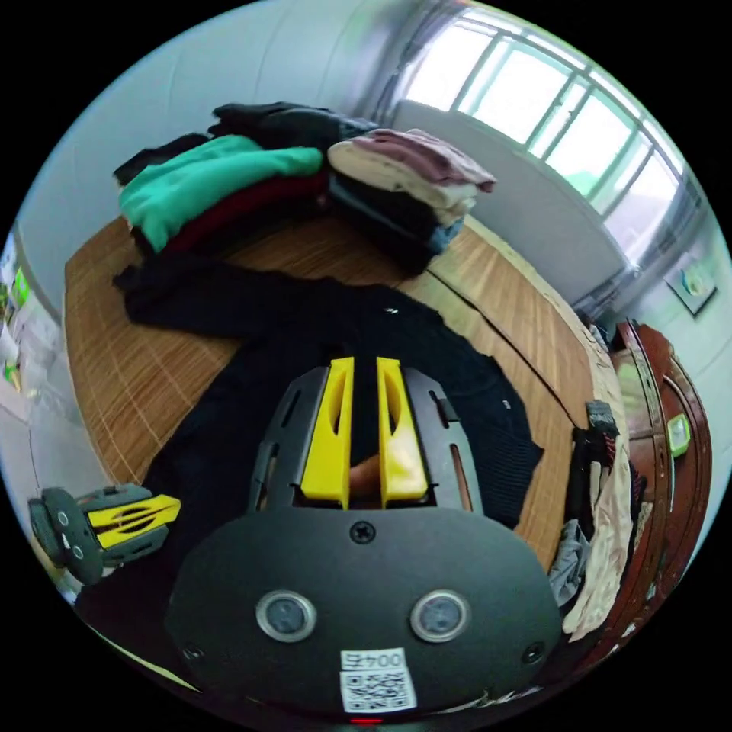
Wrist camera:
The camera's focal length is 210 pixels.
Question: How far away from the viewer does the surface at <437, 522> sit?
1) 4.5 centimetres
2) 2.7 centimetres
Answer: 1

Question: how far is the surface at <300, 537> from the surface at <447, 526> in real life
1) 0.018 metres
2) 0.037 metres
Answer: 2

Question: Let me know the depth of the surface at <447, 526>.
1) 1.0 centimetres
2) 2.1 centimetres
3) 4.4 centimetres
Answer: 3

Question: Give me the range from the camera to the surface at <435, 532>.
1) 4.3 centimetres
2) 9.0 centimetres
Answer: 1

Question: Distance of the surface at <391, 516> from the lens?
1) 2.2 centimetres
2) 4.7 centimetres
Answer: 2

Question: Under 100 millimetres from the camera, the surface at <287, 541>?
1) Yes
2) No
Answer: 1

